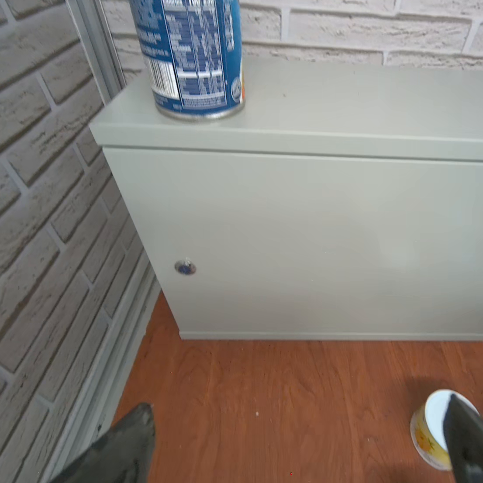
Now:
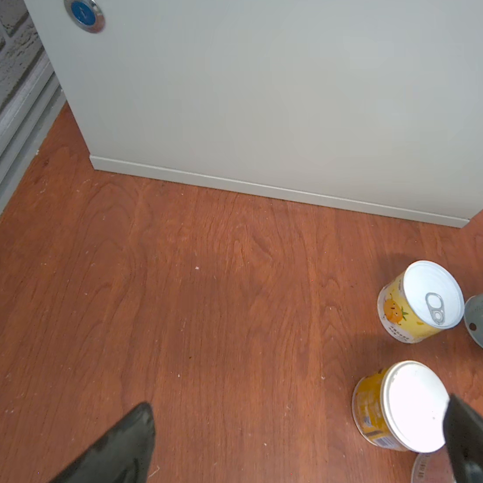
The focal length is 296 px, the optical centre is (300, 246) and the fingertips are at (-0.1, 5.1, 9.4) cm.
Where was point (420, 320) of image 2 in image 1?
[445, 452]
